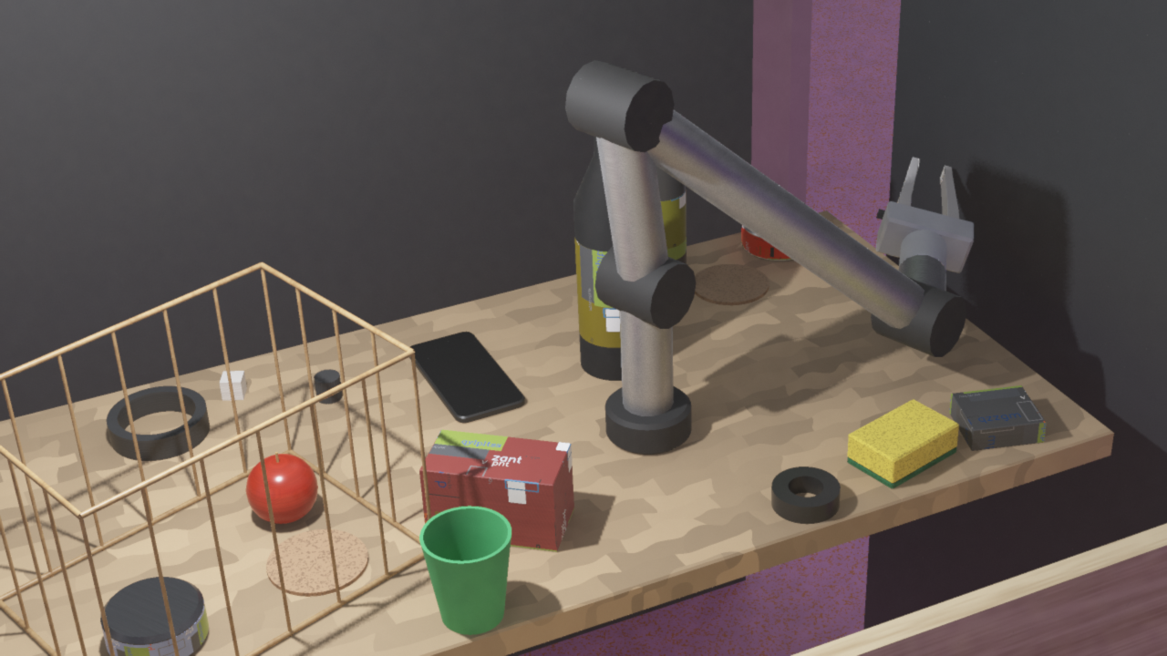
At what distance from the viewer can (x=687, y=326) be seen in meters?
1.875

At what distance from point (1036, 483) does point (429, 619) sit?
2.718ft

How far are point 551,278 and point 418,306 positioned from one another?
0.179 meters

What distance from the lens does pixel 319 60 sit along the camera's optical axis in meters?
1.953

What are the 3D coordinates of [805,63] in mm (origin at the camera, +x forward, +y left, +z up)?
(3497, -443, 529)

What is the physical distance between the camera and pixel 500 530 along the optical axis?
4.806 ft

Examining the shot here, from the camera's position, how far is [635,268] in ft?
5.192

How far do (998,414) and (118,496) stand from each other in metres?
0.831

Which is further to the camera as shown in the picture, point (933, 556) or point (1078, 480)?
point (933, 556)

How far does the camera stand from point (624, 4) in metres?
2.083

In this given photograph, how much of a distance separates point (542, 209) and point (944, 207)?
0.523m

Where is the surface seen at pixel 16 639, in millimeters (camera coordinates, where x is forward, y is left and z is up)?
(1481, 479, -263)

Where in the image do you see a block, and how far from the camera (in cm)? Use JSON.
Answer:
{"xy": [237, 385], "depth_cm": 177.6}

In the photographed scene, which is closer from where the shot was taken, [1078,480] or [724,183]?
[724,183]

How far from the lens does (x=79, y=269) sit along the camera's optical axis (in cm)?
194.9

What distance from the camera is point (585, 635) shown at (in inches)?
99.87

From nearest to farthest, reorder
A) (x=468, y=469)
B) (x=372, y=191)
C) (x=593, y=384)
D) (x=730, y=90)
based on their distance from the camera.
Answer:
(x=468, y=469), (x=593, y=384), (x=372, y=191), (x=730, y=90)

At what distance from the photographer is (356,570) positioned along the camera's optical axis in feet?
5.038
